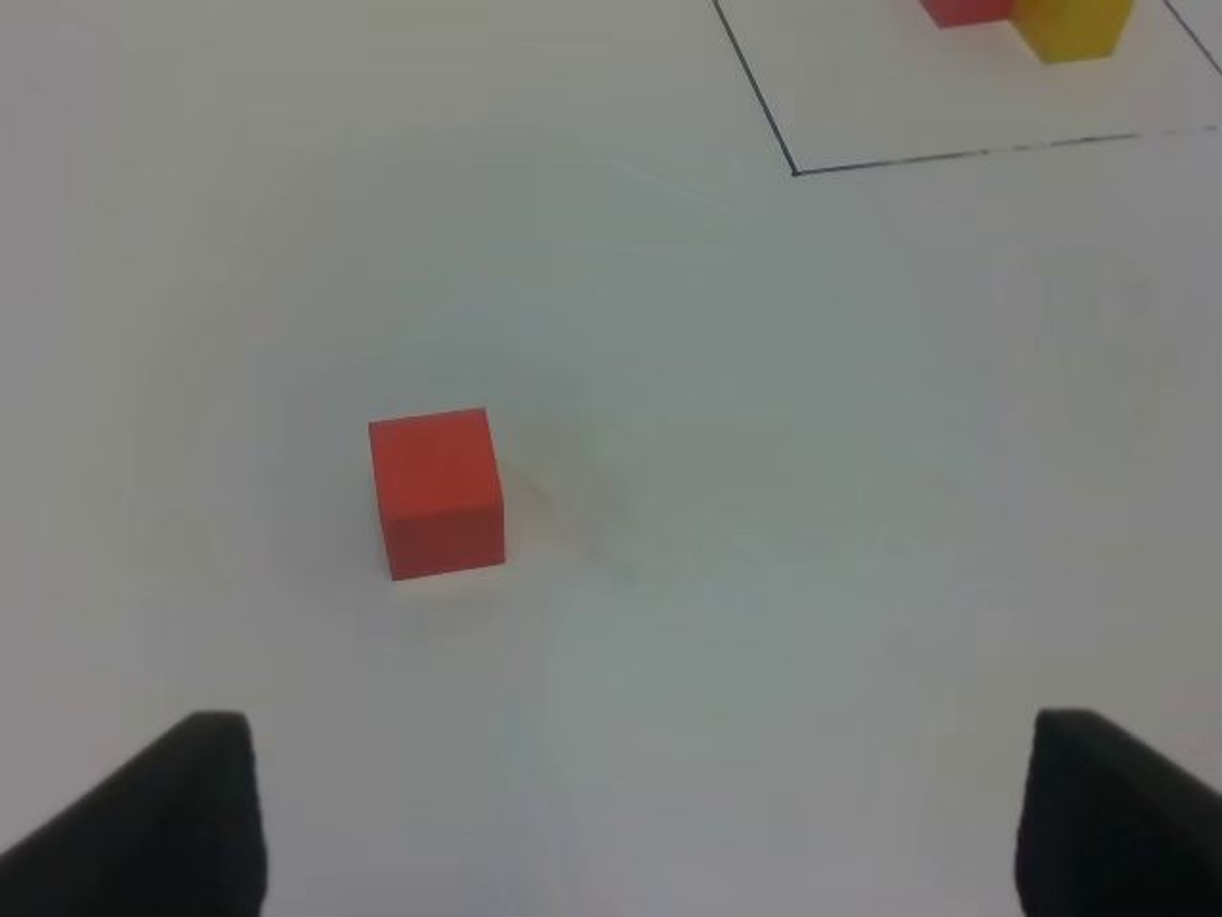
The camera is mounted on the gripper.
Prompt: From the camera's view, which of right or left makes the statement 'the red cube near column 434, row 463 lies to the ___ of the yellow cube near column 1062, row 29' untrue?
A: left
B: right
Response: B

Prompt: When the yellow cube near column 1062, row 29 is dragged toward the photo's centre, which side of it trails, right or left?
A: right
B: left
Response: A

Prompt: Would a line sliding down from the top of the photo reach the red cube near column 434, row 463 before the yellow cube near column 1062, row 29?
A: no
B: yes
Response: A

